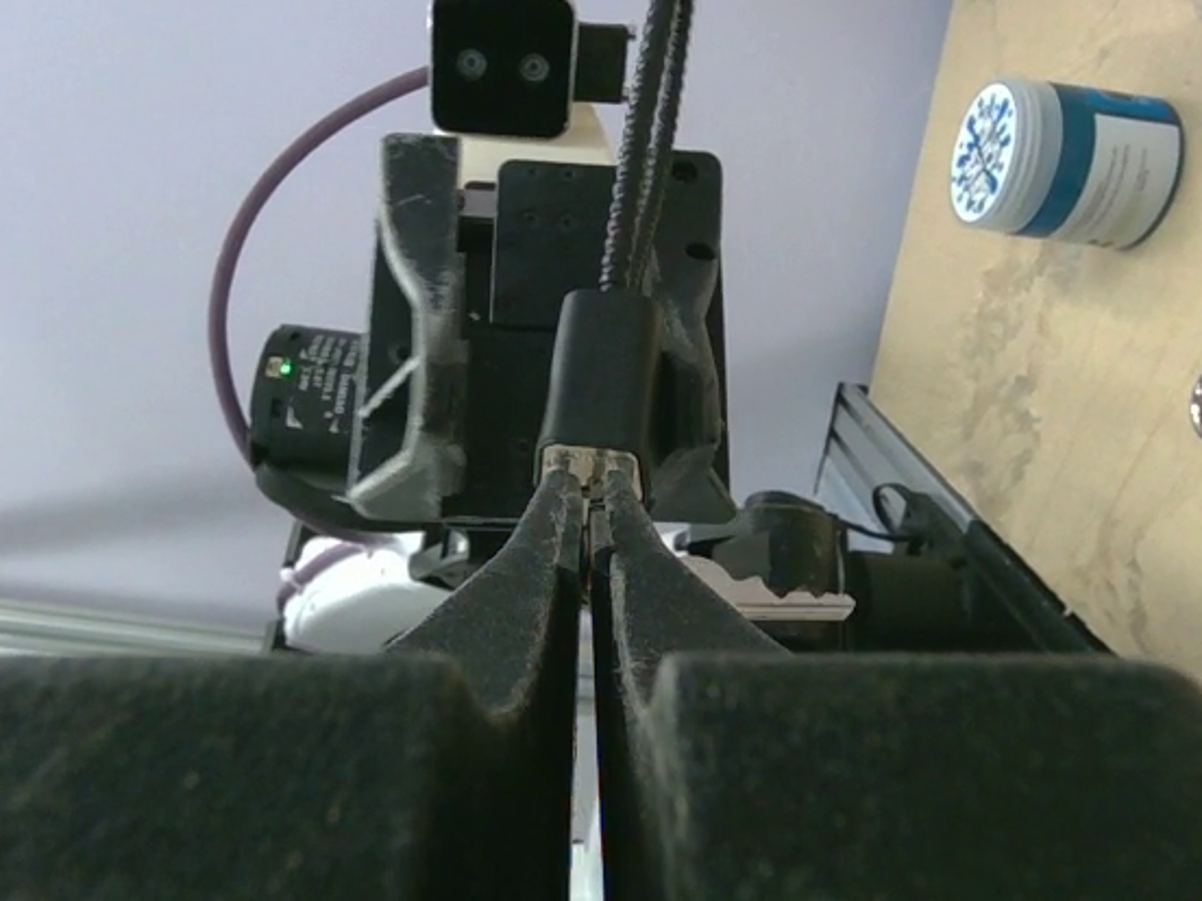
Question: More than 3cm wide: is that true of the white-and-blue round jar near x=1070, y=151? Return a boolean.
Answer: true

